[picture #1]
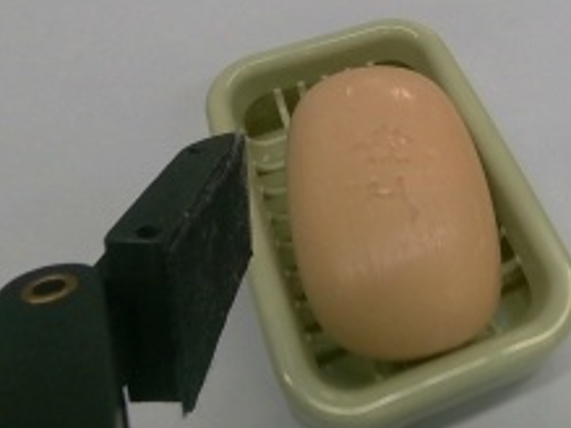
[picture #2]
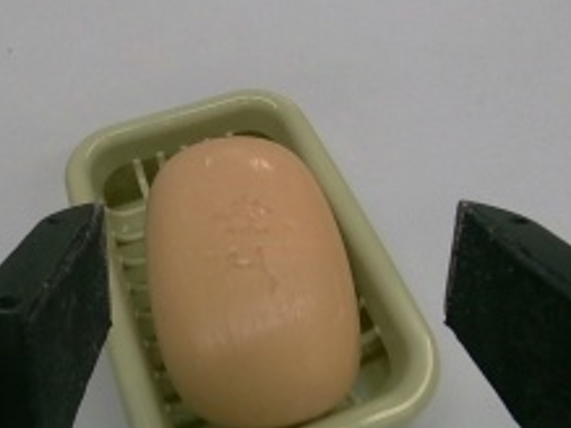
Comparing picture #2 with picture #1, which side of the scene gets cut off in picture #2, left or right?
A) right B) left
B
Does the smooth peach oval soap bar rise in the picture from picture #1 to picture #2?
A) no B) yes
A
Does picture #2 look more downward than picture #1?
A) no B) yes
A
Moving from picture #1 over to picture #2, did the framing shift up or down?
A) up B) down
A
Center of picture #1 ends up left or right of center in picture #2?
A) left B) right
A
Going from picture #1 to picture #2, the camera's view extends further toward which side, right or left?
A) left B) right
B
